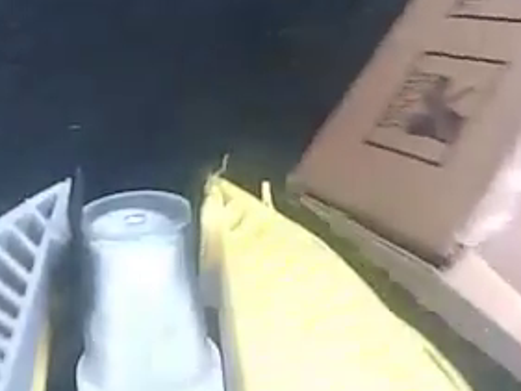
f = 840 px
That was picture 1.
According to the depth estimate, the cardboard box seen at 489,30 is 15.8 centimetres from the camera.
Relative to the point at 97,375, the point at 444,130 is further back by 2.6 centimetres.
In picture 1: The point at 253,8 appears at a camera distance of 17.1 centimetres.
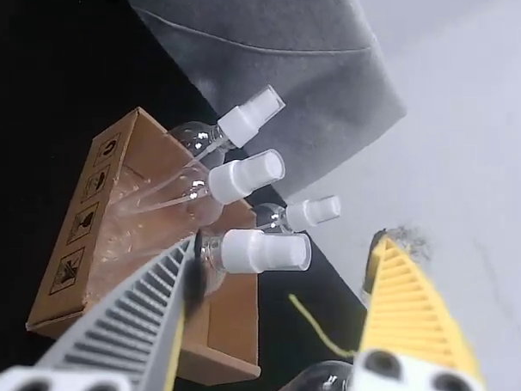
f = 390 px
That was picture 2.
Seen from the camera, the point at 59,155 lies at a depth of 26.7 centimetres.
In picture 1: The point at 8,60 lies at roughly 15.0 centimetres from the camera.
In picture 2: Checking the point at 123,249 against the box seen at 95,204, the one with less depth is the box seen at 95,204.
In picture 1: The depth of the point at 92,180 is 16.4 centimetres.
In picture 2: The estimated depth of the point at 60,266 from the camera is 21.8 centimetres.
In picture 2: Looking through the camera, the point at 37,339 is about 21.1 centimetres away.
